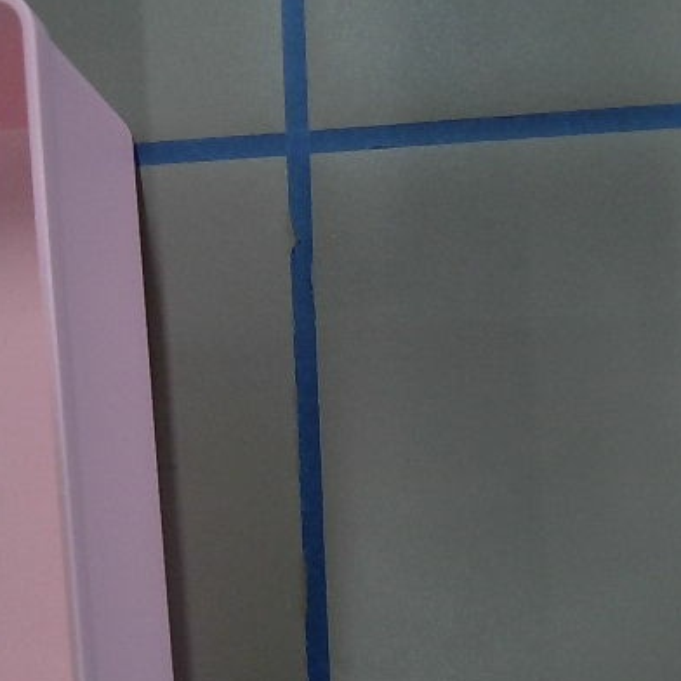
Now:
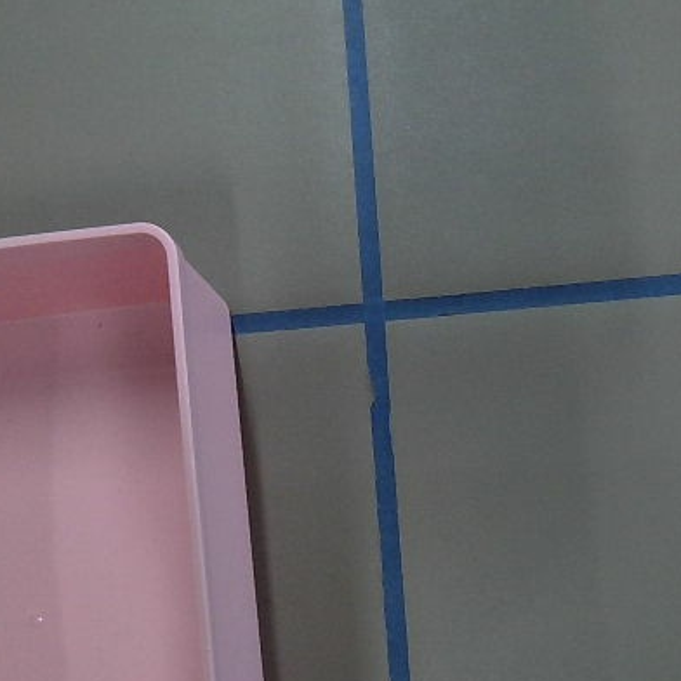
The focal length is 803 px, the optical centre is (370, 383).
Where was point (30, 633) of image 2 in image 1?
out of view
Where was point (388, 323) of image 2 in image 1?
[313, 157]
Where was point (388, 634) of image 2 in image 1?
[303, 506]
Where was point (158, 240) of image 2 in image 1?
[14, 10]
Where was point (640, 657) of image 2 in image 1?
[579, 536]
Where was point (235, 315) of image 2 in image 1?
[139, 142]
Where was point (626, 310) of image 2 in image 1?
[585, 146]
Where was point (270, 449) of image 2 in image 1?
[176, 297]
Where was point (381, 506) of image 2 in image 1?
[299, 364]
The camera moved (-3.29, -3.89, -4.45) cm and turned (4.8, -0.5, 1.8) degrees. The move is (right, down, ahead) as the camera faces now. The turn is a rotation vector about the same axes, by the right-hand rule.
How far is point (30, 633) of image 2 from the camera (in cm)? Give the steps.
Same point in image 1: out of view, so can't triangulate
Depth by eye ≈ 40.7 cm
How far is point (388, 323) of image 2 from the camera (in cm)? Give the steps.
Same point in image 1: (313, 157)
Lens distortion: small
With the camera's turn undone = (313, 157) rotated by (-4.8, 0.5, -1.8) degrees = (315, 230)
Disparity in y = 230 − 323 = -93 px
Pixels from centre = 230 − 383 = -153 px
Depth = (focal length × move down − pixels from centre × move ahead) / disparity = (803 × (-3.89) − (-153) × (-4.45)) / (-93) = (-3123.67 − 680.85) / (-93) = -3804.52 / (-93) = 40.9 cm
